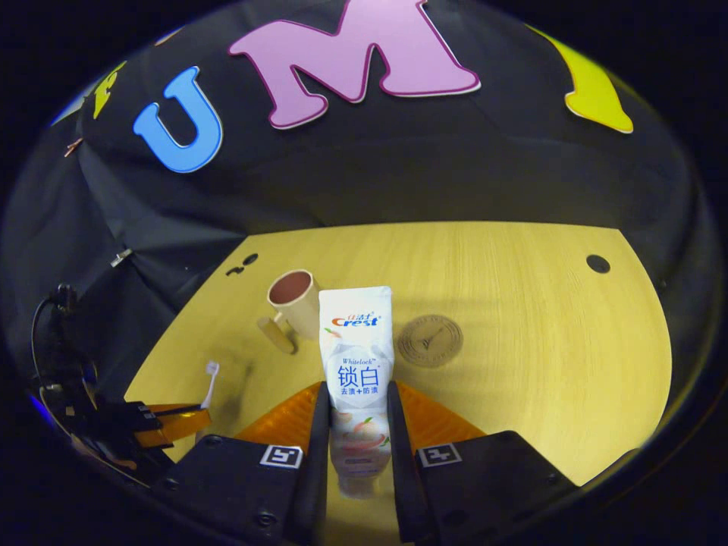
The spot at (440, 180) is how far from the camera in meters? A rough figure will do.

0.43 m

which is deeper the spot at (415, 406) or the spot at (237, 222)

the spot at (237, 222)

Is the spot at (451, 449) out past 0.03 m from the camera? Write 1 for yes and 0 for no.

1

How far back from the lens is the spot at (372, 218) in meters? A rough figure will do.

0.58 m

